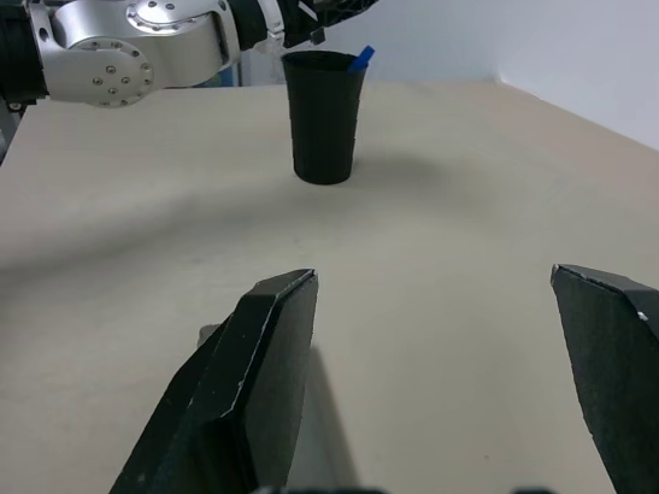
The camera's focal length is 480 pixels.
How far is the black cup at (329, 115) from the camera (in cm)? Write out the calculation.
Physical size ~ 6.1 cm
Opposite edges: (291, 120), (357, 113)
Size in pixels = sqrt((357 - 291)**2 + (120 - 113)**2) = 66 px
Depth = focal length * physical size / size in pixels = 480 * 6.1 / 66 = 44.4 cm
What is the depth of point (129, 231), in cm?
36.1
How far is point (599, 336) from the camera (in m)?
0.082
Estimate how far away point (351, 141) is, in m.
0.456
